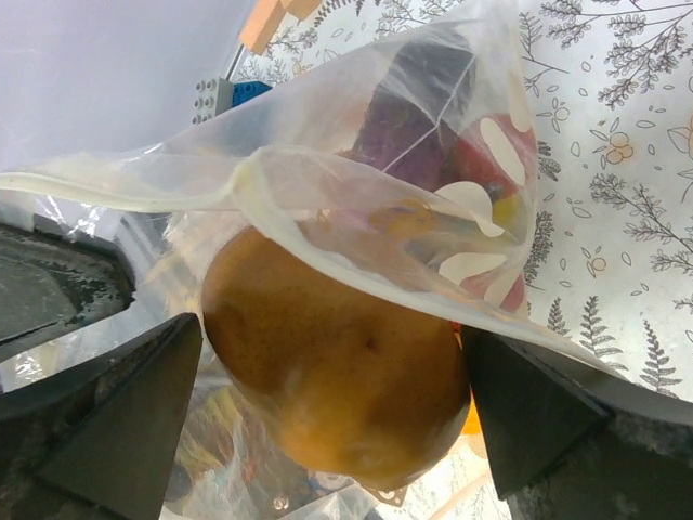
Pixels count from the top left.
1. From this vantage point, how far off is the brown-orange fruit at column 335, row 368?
approx. 0.118 meters
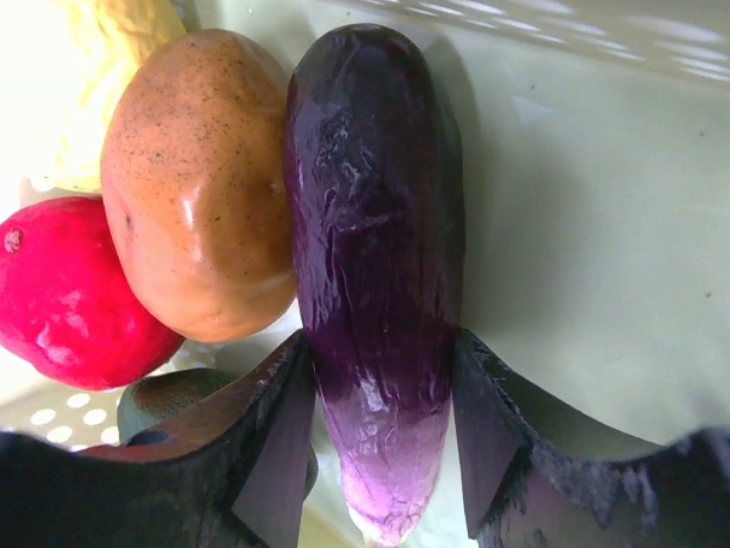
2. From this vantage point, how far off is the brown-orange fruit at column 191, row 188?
approx. 0.127 meters
